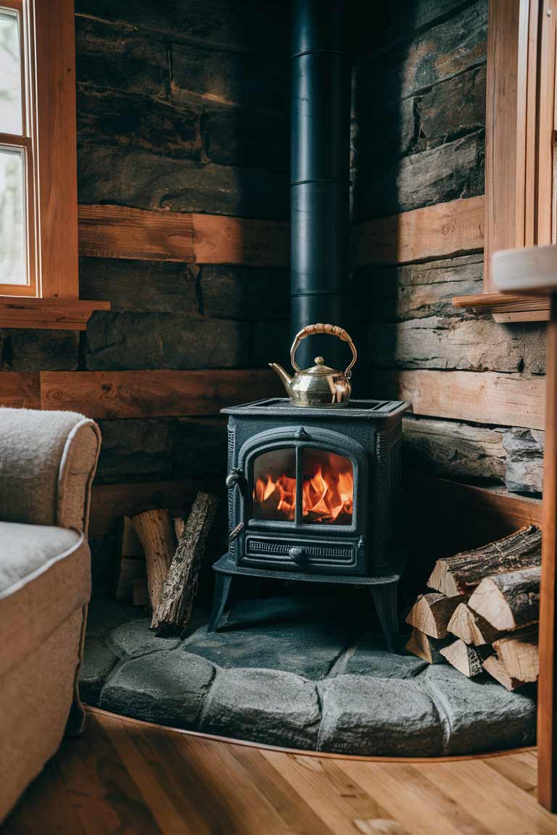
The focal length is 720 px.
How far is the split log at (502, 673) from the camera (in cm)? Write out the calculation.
Edges: (485, 658), (515, 689)
Physical span ≈ 11.5 cm
Span in the image = sqrt((515 - 485)^2 + (689 - 658)^2) = 43 px
Distance from the camera = focal length * physical span / span in the image = 720 * 11.5 / 43 = 192.6 cm
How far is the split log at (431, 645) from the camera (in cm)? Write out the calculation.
Edges: (411, 631), (451, 641)
Physical span ≈ 12.1 cm
Span in the image = sqrt((451 - 411)^2 + (641 - 631)^2) = 41 px
Distance from the camera = focal length * physical span / span in the image = 720 * 12.1 / 41 = 212.5 cm
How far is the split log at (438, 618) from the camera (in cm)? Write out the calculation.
Edges: (459, 596), (436, 639)
Physical span ≈ 14.0 cm
Span in the image = sqrt((459 - 436)^2 + (639 - 596)^2) = 49 px
Distance from the camera = focal length * physical span / span in the image = 720 * 14.0 / 49 = 205.7 cm
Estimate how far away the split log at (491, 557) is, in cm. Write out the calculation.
Edges: (427, 586), (541, 543)
Physical span ≈ 35.3 cm
Span in the image = sqrt((541 - 427)^2 + (586 - 543)^2) = 122 px
Distance from the camera = focal length * physical span / span in the image = 720 * 35.3 / 122 = 208.3 cm
